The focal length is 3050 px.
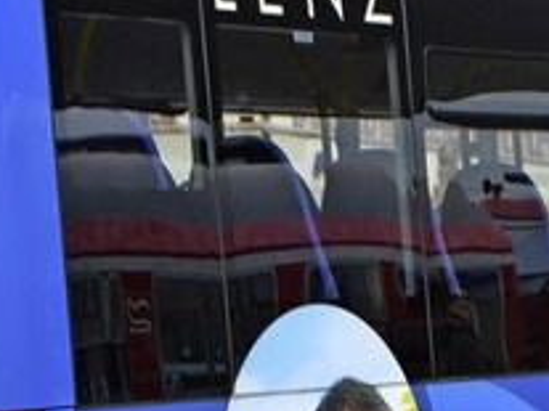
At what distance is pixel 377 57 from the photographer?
10079 mm

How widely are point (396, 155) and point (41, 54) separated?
6.08ft

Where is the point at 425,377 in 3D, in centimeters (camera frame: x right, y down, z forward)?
(50, 57, 1001)

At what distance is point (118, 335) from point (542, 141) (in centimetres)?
271

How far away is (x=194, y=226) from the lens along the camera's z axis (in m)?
9.02

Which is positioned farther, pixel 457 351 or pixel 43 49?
pixel 457 351

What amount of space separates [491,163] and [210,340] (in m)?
1.87

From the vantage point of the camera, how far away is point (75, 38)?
28.6ft

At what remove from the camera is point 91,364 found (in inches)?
337

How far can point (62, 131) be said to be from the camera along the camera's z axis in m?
8.60

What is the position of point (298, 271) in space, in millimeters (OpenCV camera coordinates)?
(74, 205, 9442)

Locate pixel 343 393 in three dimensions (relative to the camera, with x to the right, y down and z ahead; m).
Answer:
(0.22, 0.59, 9.57)

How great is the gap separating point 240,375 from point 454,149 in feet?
5.15

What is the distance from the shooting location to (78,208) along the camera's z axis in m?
8.60

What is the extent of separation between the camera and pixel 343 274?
968 centimetres

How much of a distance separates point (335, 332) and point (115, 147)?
117cm

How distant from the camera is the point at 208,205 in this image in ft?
29.8

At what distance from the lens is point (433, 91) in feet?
33.8

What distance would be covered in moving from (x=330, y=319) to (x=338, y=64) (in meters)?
0.87
